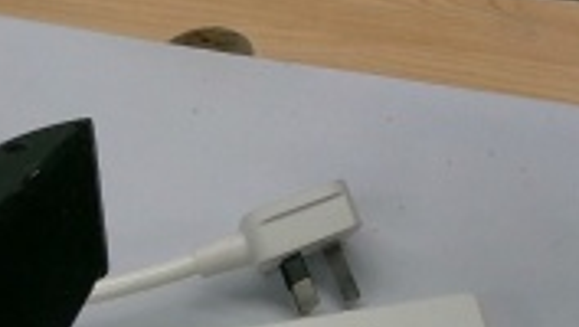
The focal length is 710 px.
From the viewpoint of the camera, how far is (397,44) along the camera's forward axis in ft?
1.151

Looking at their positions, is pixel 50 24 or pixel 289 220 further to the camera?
pixel 50 24

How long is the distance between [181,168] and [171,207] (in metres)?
0.019

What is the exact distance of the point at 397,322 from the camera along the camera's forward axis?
8.13 inches

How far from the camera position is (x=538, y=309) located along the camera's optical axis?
23.0 centimetres

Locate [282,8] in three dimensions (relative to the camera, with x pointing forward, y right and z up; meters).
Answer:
(0.380, -0.003, 0.084)

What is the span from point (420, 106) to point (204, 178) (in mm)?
93

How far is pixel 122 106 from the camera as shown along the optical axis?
0.311m

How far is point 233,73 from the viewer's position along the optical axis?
318 millimetres

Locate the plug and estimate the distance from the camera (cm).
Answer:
[302,246], 22.1 cm

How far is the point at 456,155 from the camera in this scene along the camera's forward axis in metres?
0.274

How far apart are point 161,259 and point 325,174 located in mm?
68

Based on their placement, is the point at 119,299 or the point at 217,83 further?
the point at 217,83

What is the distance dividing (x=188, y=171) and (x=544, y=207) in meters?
0.136

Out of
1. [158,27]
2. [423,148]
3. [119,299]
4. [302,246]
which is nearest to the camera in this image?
[302,246]

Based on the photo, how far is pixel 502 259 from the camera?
9.57 inches

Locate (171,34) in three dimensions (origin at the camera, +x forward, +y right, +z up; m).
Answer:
(0.375, -0.061, 0.068)

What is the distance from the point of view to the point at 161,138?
0.972 ft
